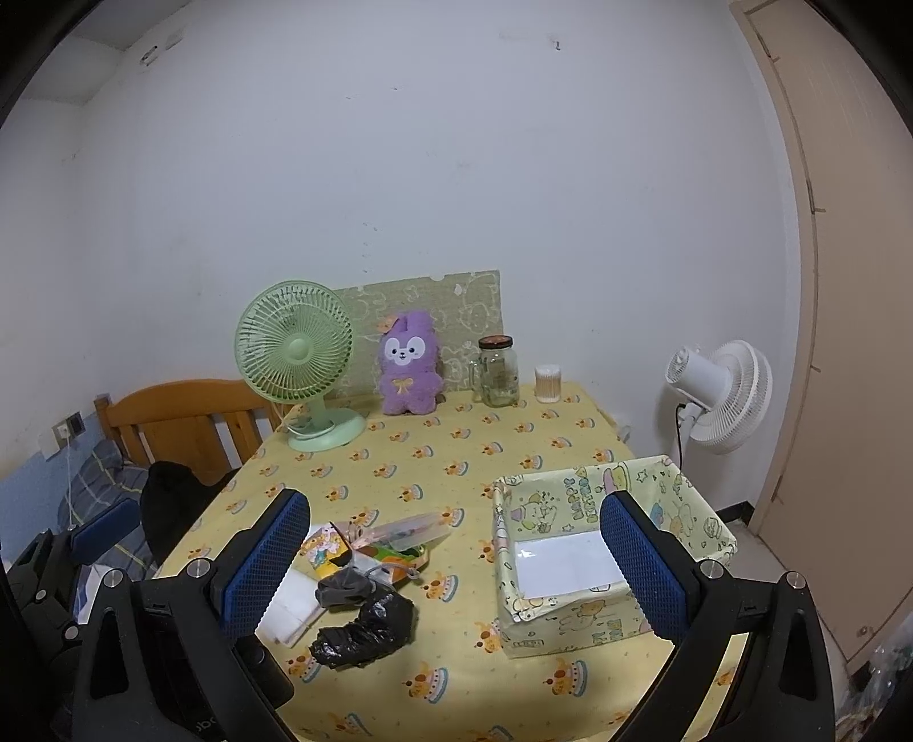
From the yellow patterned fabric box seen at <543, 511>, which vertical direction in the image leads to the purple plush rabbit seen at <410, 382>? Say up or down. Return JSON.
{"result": "up"}
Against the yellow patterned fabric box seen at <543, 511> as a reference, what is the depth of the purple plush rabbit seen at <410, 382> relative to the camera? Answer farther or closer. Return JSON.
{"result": "farther"}
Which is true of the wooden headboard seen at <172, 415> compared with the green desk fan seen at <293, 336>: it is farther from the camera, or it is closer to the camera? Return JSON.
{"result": "farther"}
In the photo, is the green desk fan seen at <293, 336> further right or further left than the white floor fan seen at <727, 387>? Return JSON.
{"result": "left"}
